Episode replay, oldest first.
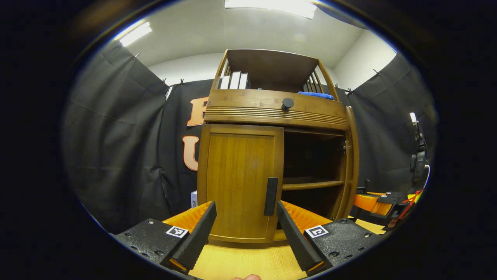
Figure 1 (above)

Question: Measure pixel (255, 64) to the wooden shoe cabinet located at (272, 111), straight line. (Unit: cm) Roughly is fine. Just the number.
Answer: 54

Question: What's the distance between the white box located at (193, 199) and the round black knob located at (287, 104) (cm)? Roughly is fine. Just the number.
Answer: 65

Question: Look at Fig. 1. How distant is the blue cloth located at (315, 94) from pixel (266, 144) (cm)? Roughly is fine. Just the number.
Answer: 33

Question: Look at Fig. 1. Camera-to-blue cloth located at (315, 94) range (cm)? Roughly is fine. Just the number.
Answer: 43

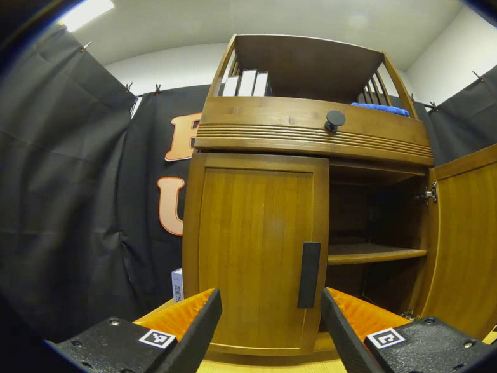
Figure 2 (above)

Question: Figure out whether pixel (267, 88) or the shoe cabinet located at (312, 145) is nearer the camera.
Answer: shoe cabinet located at (312, 145)

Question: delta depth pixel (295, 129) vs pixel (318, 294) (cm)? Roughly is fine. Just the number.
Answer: 8

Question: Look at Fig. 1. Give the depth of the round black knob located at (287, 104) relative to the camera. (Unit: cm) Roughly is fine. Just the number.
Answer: 36

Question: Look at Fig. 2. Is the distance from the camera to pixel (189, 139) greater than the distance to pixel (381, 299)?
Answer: Yes

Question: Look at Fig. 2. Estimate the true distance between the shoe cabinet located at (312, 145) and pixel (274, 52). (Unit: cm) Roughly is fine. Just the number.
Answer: 57

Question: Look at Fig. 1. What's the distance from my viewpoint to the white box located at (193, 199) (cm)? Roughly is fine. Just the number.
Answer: 54

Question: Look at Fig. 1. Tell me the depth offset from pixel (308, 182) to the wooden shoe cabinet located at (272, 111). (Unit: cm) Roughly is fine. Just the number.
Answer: -6

